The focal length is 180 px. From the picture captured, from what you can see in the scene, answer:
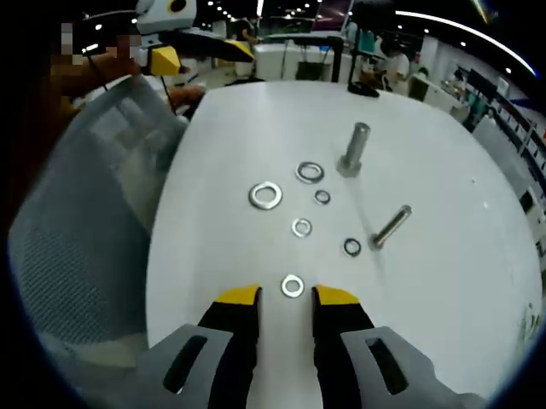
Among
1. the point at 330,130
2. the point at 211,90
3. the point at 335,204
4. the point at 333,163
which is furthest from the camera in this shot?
the point at 211,90

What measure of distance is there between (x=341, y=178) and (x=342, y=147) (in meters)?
0.067

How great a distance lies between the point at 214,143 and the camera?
252 mm

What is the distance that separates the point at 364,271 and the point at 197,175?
21.6 centimetres

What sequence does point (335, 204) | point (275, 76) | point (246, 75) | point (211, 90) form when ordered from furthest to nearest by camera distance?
point (246, 75) → point (275, 76) → point (211, 90) → point (335, 204)

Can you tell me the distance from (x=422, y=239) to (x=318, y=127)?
230 mm

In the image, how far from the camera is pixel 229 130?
27.2 centimetres

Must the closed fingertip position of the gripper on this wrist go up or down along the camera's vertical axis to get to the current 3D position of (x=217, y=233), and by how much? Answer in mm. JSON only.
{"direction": "up", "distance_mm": 36}

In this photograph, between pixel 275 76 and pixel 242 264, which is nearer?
pixel 242 264

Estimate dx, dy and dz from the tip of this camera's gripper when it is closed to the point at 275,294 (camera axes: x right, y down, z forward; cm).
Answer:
(-0.7, 0.8, 0.8)

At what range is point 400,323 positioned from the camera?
10.9cm

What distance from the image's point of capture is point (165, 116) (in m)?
0.253

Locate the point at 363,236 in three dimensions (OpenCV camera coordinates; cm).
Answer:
(8.1, 2.8, 16.2)

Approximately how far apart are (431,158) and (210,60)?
492.3 cm

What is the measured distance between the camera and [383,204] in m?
0.184

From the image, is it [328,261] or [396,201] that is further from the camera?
[396,201]

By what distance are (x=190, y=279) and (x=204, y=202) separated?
85 mm

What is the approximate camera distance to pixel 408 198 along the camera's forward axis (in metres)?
0.189

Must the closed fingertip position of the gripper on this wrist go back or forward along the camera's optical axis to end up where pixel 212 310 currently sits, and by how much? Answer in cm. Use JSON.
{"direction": "back", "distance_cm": 4.8}

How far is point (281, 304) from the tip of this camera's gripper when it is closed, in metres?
0.015

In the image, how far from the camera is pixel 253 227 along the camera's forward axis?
169mm

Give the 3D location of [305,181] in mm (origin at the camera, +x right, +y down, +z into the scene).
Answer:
(29, -29, 202)

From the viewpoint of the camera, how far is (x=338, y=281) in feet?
0.453

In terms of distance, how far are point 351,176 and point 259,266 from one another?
150 mm

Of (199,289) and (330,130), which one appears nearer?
(199,289)

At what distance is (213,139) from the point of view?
259mm

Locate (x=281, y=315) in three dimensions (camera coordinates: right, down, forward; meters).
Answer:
(0.001, 0.084, 0.123)
